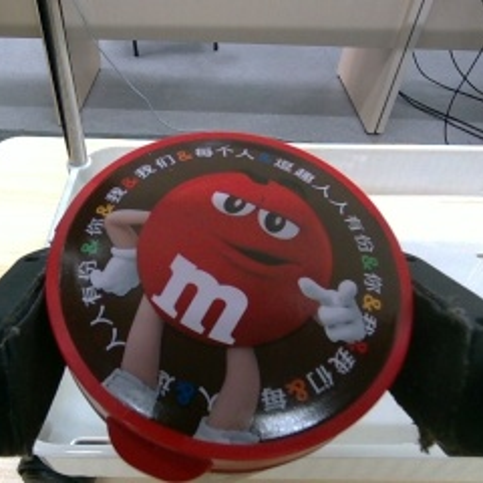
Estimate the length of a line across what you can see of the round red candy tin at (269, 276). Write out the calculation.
Real span ~ 6.5 cm
Endpoints: (73, 375), (383, 220)
Span in pixels = sqrt((383 - 73)**2 + (375 - 220)**2) = 347 px
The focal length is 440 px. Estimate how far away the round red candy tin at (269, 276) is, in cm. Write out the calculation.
Distance from the camera = focal length * real span / span in pixels = 440 * 6.5 / 347 = 8.2 cm
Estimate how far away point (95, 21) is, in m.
1.40
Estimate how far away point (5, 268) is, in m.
0.32
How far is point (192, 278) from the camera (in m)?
0.08
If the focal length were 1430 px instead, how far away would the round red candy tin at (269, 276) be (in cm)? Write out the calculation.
Distance from the camera = focal length * real span / span in pixels = 1430 * 6.5 / 347 = 26.8 cm
